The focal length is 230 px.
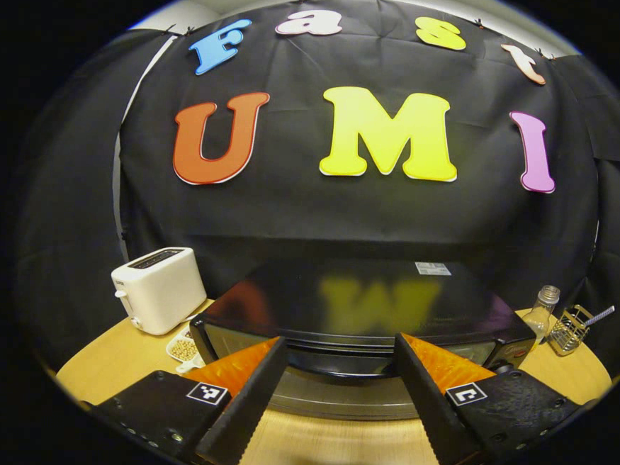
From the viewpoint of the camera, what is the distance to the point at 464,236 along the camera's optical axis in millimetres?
454

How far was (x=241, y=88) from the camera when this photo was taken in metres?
0.517

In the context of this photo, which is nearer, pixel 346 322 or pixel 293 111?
pixel 346 322

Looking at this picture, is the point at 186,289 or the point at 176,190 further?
the point at 176,190

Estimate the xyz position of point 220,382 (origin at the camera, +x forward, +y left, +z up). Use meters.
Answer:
(0.078, 0.046, -0.077)

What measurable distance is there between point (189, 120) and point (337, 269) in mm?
664

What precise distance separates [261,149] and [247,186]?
113 mm

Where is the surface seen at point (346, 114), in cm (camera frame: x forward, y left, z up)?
(48.1, -7.7, 33.0)

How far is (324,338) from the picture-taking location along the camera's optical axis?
0.493 feet

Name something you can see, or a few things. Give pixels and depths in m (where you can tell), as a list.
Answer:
- wire holder [571, 329]
- black glossy electric oven [361, 319]: 0.173 m
- white boxy toaster [159, 288]: 0.382 m
- clear bottle [540, 314]

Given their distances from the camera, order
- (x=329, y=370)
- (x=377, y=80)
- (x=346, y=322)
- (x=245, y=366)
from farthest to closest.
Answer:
1. (x=377, y=80)
2. (x=346, y=322)
3. (x=329, y=370)
4. (x=245, y=366)

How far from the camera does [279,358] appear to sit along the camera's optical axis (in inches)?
4.72

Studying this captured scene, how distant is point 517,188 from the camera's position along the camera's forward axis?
1.299 ft

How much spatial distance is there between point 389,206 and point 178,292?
0.532m

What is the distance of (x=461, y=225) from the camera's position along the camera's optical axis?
453 mm

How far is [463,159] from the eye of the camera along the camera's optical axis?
1.433 ft

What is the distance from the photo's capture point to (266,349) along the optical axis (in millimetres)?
120

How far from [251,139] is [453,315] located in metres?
0.586
